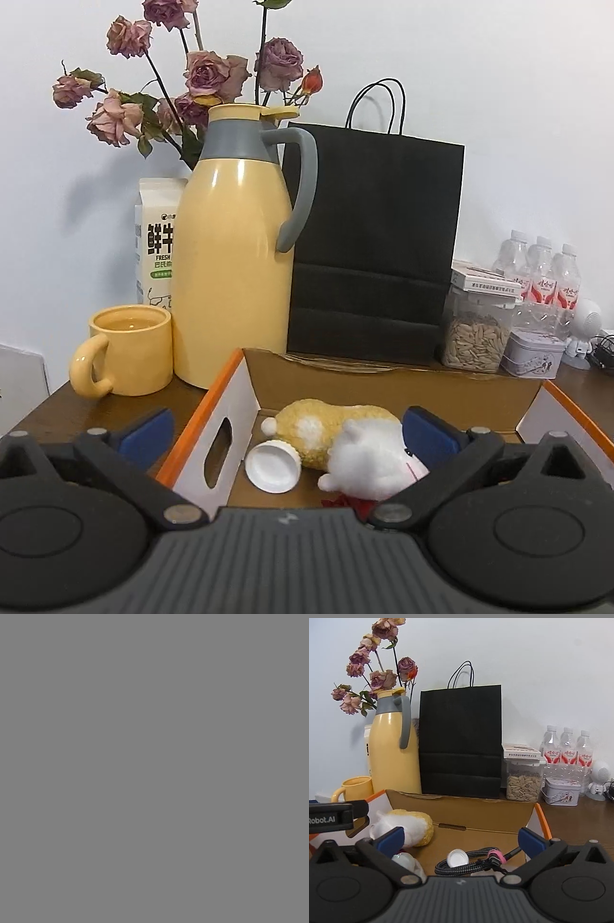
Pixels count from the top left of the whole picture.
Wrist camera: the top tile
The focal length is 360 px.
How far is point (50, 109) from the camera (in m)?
0.542
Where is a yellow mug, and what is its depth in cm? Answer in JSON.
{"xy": [128, 351], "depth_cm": 34.1}
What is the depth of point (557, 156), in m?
0.488
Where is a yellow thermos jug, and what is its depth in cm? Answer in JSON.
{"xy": [233, 250], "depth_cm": 34.5}
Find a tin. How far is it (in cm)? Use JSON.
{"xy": [534, 354], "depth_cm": 46.7}
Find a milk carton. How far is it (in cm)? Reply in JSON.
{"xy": [157, 255], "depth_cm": 43.5}
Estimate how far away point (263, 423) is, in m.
0.269
